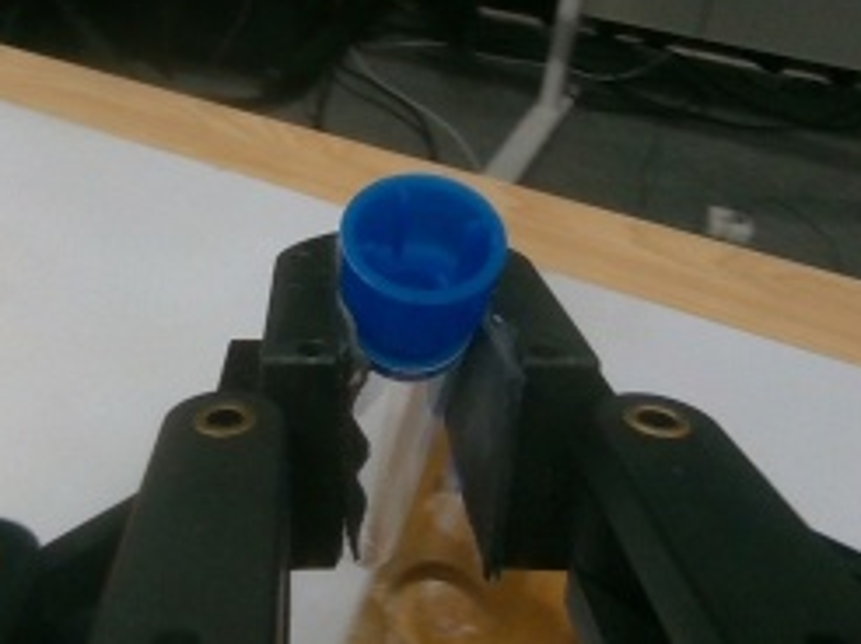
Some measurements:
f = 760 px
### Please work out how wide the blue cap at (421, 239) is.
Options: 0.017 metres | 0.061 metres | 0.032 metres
0.017 metres

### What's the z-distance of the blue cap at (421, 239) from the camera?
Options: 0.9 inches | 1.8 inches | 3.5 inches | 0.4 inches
3.5 inches

